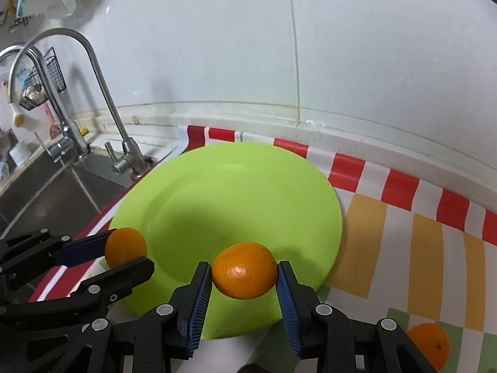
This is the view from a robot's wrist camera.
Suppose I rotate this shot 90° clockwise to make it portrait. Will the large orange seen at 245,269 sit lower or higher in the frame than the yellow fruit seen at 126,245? lower
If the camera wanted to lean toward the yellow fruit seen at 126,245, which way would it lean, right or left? left
